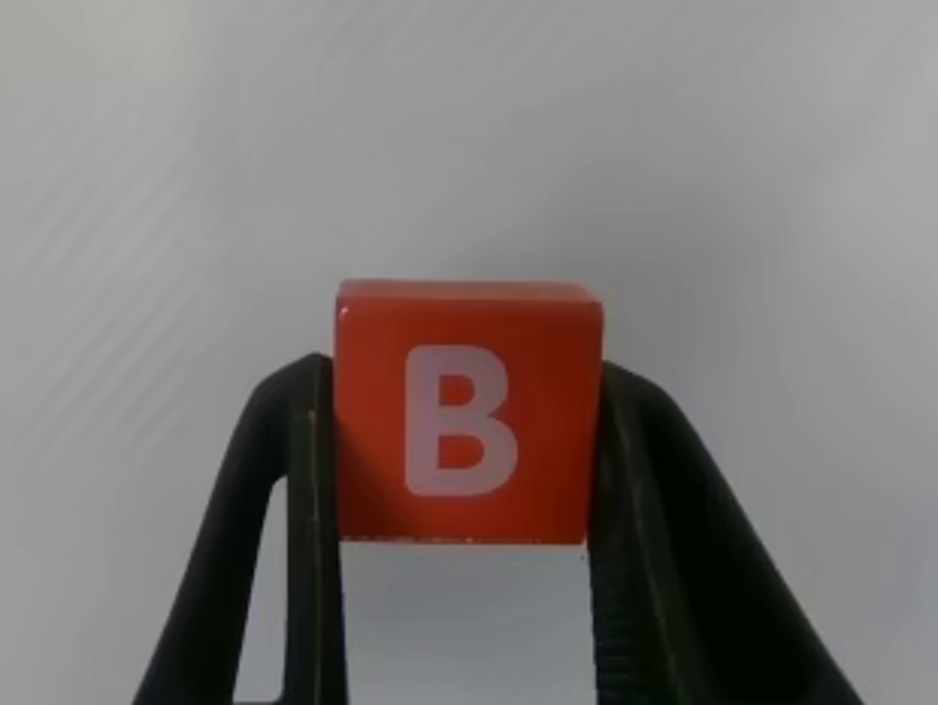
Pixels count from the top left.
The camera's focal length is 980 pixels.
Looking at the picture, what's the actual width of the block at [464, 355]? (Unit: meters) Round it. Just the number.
0.03

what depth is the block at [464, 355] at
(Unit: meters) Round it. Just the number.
0.11

